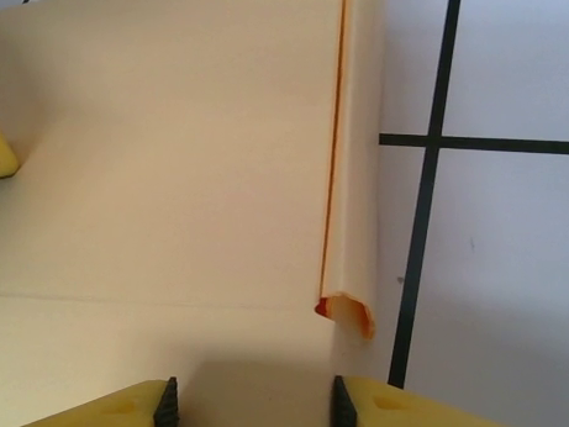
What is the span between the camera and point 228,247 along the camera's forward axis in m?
0.104

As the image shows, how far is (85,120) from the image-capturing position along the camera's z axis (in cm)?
13.1

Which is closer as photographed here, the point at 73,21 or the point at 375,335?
the point at 375,335

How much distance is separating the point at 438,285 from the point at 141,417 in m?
0.085

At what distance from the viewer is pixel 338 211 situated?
0.101m

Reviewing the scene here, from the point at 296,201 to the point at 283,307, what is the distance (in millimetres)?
23

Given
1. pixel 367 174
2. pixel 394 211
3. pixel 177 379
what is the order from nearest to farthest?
1. pixel 177 379
2. pixel 367 174
3. pixel 394 211

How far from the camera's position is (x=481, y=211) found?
5.27 inches

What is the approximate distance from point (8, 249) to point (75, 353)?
0.038 meters

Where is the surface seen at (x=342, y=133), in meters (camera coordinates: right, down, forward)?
(0.012, -0.017, 0.108)

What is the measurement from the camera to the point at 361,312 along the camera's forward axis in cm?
11.2

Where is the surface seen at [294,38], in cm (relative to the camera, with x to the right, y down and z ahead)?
(0.2, -4.2, 12.0)

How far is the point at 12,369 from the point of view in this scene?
10.8 cm

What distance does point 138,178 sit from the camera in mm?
118

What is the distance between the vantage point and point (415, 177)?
0.143 m

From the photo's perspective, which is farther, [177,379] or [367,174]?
[367,174]

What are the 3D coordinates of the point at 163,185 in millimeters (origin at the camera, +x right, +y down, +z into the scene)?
(-29, -7, 115)

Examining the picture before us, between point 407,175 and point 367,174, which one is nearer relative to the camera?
point 367,174

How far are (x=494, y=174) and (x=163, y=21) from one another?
3.96 inches

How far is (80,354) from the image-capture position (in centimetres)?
10.4

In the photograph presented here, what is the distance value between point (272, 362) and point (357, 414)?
0.074ft

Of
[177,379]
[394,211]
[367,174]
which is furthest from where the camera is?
[394,211]

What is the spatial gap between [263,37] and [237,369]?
80 mm
